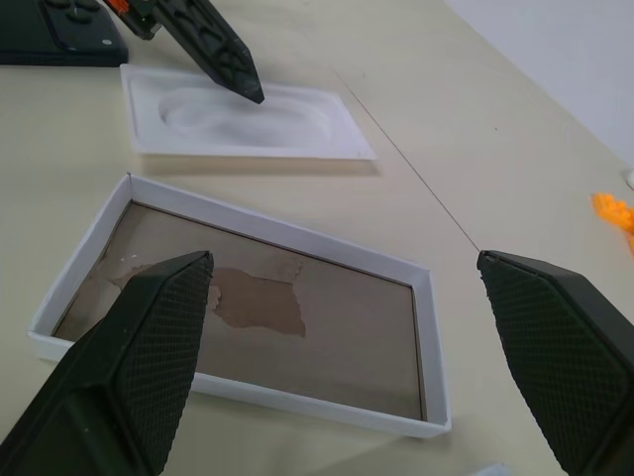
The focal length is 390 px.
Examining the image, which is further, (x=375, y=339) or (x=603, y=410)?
(x=375, y=339)

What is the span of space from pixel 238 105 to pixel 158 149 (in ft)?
0.26

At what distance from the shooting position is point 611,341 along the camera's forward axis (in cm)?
5.8

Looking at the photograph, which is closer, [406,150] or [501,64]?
[406,150]

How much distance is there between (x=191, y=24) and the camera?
0.24 meters

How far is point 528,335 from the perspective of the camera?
77 millimetres

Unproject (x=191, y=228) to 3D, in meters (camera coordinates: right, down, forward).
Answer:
(-0.065, -0.005, 0.213)

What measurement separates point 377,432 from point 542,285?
0.13 meters

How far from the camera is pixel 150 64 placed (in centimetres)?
29.0

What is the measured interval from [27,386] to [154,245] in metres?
0.08

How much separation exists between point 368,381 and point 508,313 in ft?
0.40

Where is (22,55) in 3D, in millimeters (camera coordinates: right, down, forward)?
(-186, -118, 248)

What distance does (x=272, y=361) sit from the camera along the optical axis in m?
0.18

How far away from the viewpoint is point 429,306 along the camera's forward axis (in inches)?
8.87

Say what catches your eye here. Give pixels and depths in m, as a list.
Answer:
- white box [252, 308]: 0.196 m

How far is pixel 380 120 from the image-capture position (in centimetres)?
35.0

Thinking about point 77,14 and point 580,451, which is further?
point 77,14

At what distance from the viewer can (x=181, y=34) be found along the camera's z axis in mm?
243
